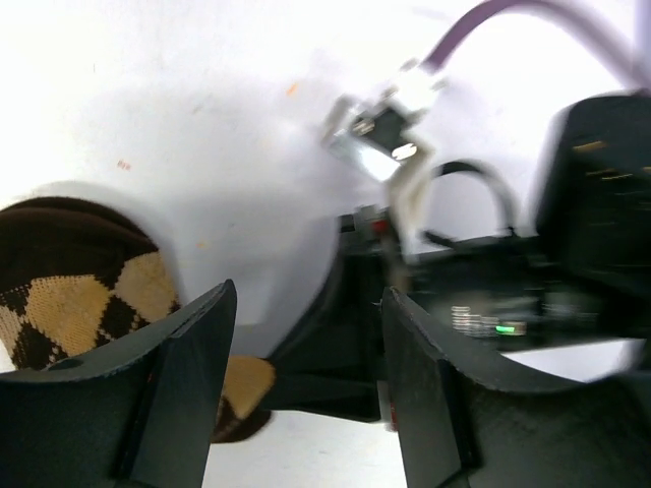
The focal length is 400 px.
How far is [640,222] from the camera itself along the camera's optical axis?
13.5cm

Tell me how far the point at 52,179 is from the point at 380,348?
0.560ft

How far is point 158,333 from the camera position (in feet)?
0.31

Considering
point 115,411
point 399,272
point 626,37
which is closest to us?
point 115,411

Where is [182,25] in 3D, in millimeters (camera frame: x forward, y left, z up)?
(204, 73, 114)

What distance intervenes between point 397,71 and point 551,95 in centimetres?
20.3

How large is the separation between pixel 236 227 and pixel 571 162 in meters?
0.17

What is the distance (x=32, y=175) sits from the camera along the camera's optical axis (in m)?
0.18

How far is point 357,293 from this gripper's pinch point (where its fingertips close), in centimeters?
3.8

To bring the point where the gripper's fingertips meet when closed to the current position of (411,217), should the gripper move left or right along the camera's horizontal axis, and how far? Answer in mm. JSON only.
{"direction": "right", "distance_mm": 44}

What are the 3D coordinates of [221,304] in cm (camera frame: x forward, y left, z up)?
(12.8, 3.3, -1.9)

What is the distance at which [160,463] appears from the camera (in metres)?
0.08

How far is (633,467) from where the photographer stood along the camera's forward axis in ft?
0.11

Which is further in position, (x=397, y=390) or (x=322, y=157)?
(x=322, y=157)

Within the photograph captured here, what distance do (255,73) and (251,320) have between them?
144 mm

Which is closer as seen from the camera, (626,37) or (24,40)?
(24,40)

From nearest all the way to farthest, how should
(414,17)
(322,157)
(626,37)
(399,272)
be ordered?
1. (399,272)
2. (322,157)
3. (414,17)
4. (626,37)

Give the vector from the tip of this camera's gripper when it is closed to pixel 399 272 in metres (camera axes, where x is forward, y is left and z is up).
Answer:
(0.015, -0.037, 0.007)

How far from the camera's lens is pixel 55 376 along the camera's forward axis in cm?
6.0

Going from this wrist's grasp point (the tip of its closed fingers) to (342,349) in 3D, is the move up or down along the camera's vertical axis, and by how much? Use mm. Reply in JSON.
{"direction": "down", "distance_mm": 34}

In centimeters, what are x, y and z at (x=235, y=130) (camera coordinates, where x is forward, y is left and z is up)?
(22.4, 5.0, 6.5)

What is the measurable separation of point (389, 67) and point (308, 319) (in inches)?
7.25

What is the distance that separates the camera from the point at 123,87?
7.58 inches

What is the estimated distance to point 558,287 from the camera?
0.18 m

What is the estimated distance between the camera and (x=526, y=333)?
18.0 centimetres

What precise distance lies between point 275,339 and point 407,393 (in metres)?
0.15

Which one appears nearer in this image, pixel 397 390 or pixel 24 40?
pixel 397 390
